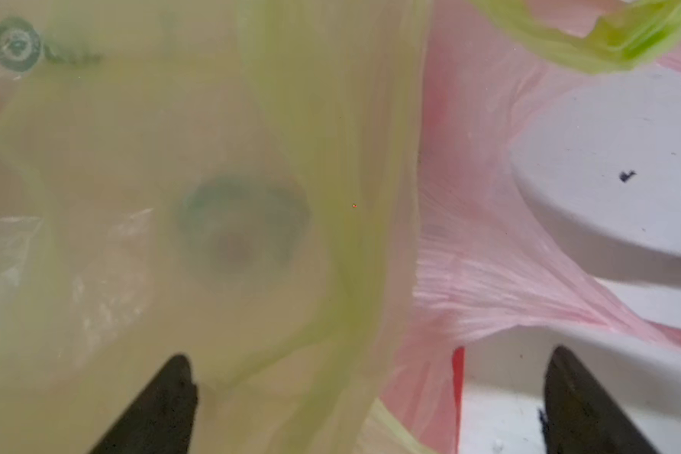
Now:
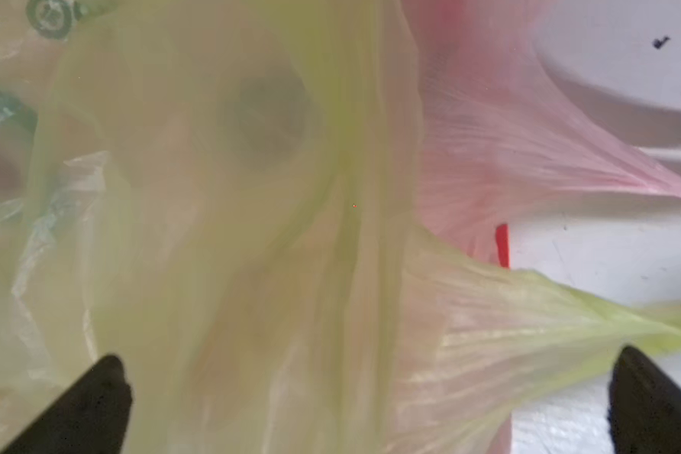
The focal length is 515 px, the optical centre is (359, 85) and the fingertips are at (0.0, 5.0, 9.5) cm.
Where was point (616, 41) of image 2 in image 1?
[586, 169]
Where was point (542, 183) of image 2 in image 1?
[504, 309]
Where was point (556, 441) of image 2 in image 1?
out of view
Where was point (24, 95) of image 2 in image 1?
out of view
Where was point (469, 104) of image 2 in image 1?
[439, 214]
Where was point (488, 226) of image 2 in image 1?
[445, 348]
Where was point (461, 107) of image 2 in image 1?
[431, 216]
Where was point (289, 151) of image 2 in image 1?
[264, 269]
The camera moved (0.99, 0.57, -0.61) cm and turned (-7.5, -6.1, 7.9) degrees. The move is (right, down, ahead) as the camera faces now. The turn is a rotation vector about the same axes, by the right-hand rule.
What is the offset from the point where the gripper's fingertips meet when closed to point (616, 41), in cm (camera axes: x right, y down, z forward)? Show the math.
Match in image 1: (586, 169)
Lens distortion: small
Corrected for the turn = (586, 169) rotated by (7.5, 6.1, -7.9) degrees = (658, 67)
Disparity in x = 658 − 616 = 42 px
Pixels from centre = 658 − 359 = 299 px
Depth = (focal length × move right − pixels from centre × move ahead) ÷ disparity = (515 × 0.99 − 299 × (-0.61)) ÷ 42 = (509.85 − (-182.39)) ÷ 42 = 692.24 ÷ 42 = 16.5 cm
Right of the camera = (x − centre x) × depth ÷ focal length = (616 − 359) × 16.5 ÷ 515 = 8.2 cm
Down from the camera = (y − centre y) × depth ÷ focal length = (41 − 85) × 16.5 ÷ 515 = -1.4 cm
From the fingertips = (right, down, depth) − fingertips = (8.2, -1.4, 16.5) − (0.0, 5.0, 9.5) = (8.2, -6.4, 7.0) cm
Between the fingers? no
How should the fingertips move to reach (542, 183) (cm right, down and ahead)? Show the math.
Match in image 1: (504, 309)
Lens distortion: small
Corrected for the turn = (504, 309) rotated by (7.5, 6.1, -7.9) degrees = (582, 215)
Disparity in x = 582 − 542 = 40 px
Pixels from centre = 582 − 359 = 223 px
Depth = (focal length × move right − pixels from centre × move ahead) ÷ disparity = (515 × 0.99 − 223 × (-0.61)) ÷ 40 = (509.85 − (-136.03)) ÷ 40 = 645.88 ÷ 40 = 16.1 cm
Right of the camera ≈ 5.7 cm
Down from the camera ≈ 2.9 cm
From the fingertips = (right, down, depth) − fingertips = (5.7, 2.9, 16.1) − (0.0, 5.0, 9.5) = (5.7, -2.1, 6.6) cm
Between the fingers? no
